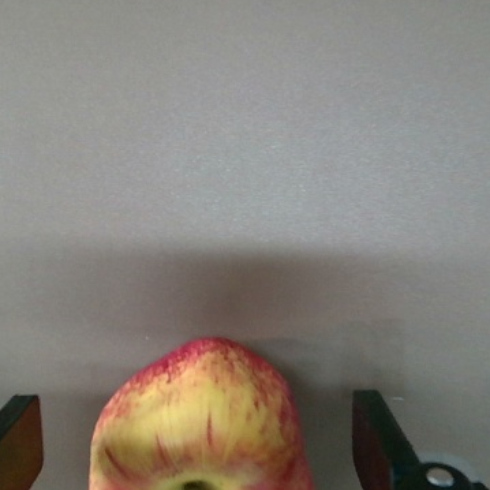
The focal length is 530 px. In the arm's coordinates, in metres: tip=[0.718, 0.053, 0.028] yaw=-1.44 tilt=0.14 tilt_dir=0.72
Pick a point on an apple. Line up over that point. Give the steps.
Apple: pixel (197, 444)
Spot straight below the gripper: (200, 405)
Offset right in the image ≈ 0.002 m
Offset up in the image ≈ -0.004 m
Image right, in the arm's axes = (cos(yaw), sin(yaw)) = (cos(-1.44), sin(-1.44)) = (0.130, -0.991)
Image up, in the arm's axes = (-sin(yaw), cos(yaw)) = (0.991, 0.130)
Move = offset right × image right + offset up × image up = 0.002 × (0.130, -0.991) + (-0.004) × (0.991, 0.130) = (-0.004, -0.003) m
Goal = tip + move = (0.718, 0.053) + (-0.004, -0.003) = (0.714, 0.050) m
Distance to move = √((-0.004)² + (-0.003)²) = 0.005 m
Lined up before moving (within 0.02 m)? 0.005 < 0.02, so yes
